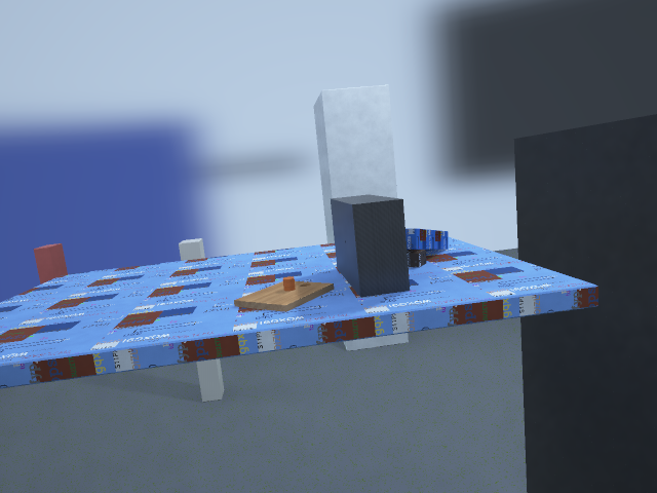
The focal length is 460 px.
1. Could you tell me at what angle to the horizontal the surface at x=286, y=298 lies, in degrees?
1
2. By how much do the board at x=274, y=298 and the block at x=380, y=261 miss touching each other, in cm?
2.9
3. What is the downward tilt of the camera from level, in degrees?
9
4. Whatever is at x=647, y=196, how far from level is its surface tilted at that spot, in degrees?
90
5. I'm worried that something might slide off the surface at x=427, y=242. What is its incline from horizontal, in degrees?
90
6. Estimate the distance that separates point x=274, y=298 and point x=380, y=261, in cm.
16.2
